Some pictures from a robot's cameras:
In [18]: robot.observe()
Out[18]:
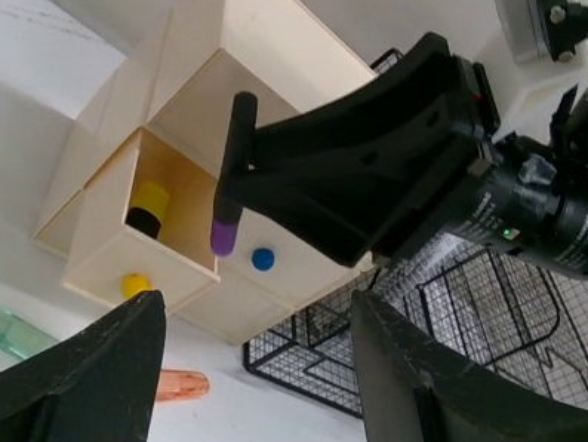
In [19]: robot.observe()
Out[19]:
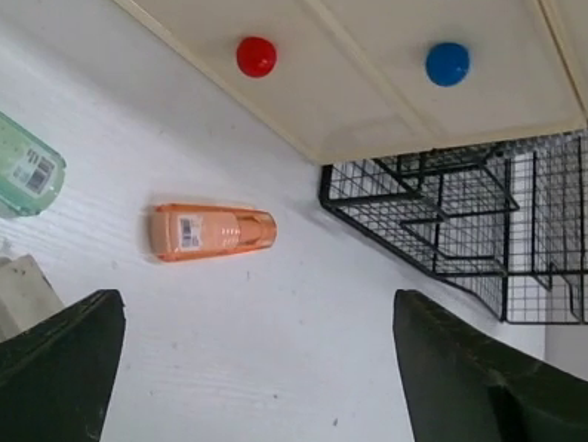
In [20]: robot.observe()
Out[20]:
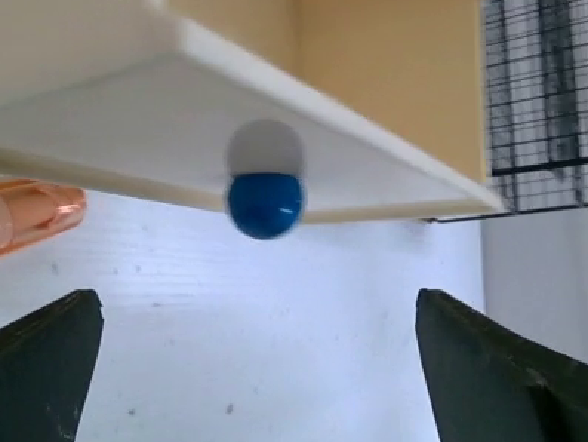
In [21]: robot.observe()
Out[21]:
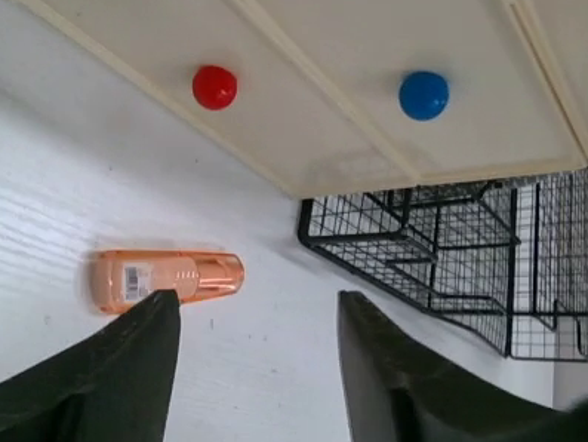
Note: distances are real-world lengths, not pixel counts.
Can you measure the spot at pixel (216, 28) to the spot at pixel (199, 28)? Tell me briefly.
My estimate is 7 mm.

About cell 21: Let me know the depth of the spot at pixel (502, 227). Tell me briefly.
Close to 641 mm.

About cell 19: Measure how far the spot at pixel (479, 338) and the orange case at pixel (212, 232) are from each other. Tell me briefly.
roughly 192 mm

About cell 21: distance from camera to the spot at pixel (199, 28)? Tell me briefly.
The spot at pixel (199, 28) sits about 220 mm away.

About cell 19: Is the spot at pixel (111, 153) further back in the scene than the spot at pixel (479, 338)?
yes

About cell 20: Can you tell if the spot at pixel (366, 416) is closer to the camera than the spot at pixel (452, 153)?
no

